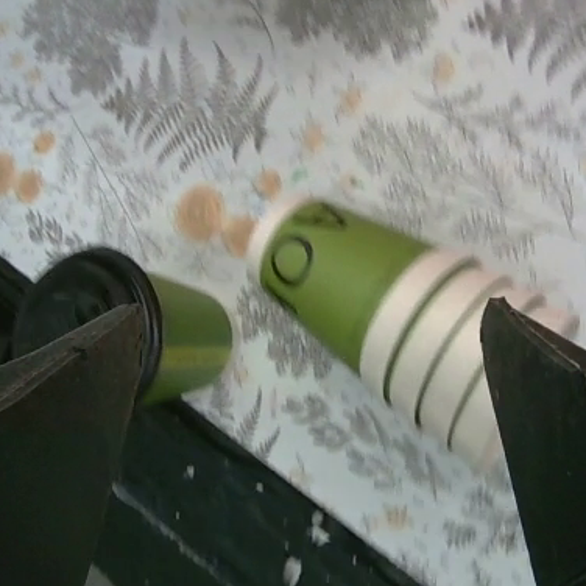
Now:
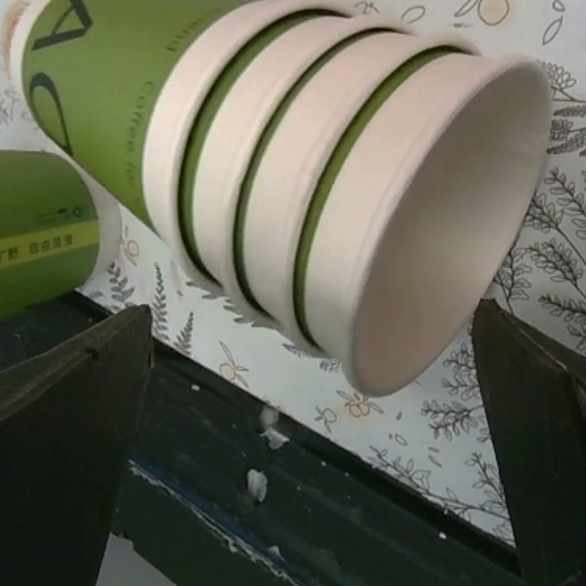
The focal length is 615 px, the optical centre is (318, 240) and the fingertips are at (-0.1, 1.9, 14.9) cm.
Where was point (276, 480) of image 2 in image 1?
[309, 572]
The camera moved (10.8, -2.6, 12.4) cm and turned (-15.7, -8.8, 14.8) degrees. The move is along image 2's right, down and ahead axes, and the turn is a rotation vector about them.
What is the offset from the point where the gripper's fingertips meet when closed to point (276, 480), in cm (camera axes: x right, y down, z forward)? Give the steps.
Same point in image 1: (309, 572)
Lens distortion: small
Corrected for the turn = (309, 572) rotated by (15.7, 8.8, -14.8) degrees = (458, 364)
Parallax in x = 458 - 276 = 182 px
Pixels from centre = 458 - 318 = 140 px
Depth = (focal length * move right - pixels from centre * move ahead) / parallax = (615 * 10.8 - 140 * 12.4) / 182 = (6642 - 1736) / 182 = 4906 / 182 = 27.0 cm
Right of the camera = (x - centre x) * depth / focal length = (276 - 318) * 27.0 / 615 = -1.8 cm
Down from the camera = (y - centre y) * depth / focal length = (480 - 240) * 27.0 / 615 = 10.5 cm
From the fingertips = (right, down, depth) - fingertips = (-1.8, 10.5, 27.0) - (-0.1, 1.9, 14.9) = (-1.7, 8.6, 12.1) cm
Would closing now pinch that exact spot? no
